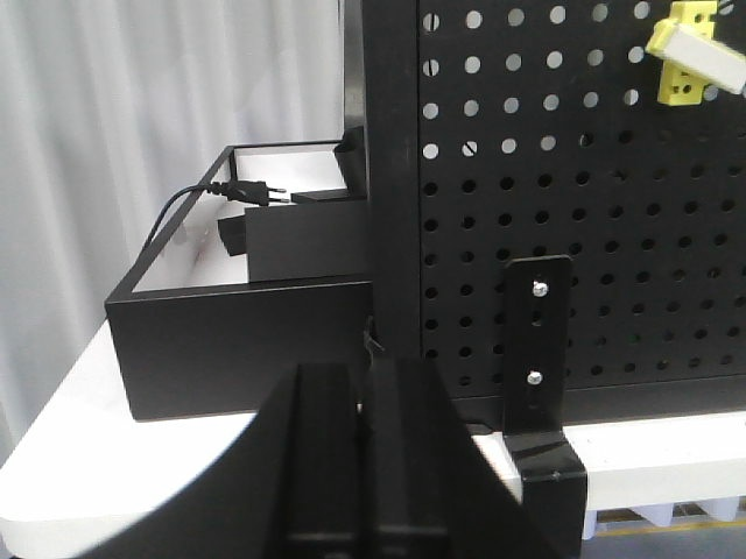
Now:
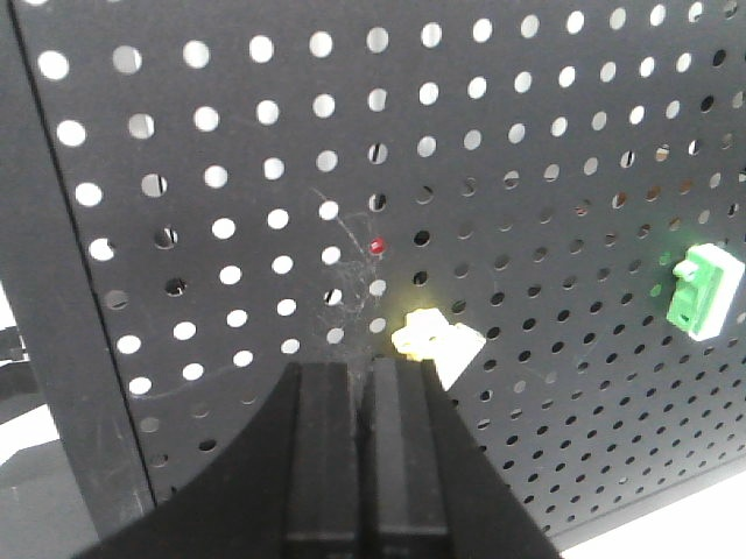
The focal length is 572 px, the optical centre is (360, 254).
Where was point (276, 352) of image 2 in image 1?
[549, 14]
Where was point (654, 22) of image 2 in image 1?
out of view
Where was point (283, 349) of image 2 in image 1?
[555, 13]
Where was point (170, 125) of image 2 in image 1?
out of view
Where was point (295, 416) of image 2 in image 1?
on the gripper
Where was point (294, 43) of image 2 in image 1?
out of view
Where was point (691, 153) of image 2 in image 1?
out of view
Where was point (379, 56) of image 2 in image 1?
out of view
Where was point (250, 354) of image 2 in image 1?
[526, 11]
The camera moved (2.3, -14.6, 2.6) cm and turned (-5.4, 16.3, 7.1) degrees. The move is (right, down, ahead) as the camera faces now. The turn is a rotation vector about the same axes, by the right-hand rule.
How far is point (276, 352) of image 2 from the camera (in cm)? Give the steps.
Match in image 1: (549, 14)
Lens distortion: small
Without the rotation = (549, 14) rotated by (5.4, -16.3, -7.1) degrees = (351, -52)
Parallax in y = -52 - 352 = -404 px
Pixels from centre = -52 - 254 = -306 px
Depth = (focal length · move down - pixels from centre · move ahead) / parallax = (572 · (-14.6) - (-306) · 2.6) / (-404) = (-8351.2 - (-795.6)) / (-404) = -7555.6 / (-404) = 18.7 cm
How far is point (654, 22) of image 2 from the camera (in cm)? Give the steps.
Match in image 1: out of view, so can't triangulate
Depth ≈ 18.0 cm
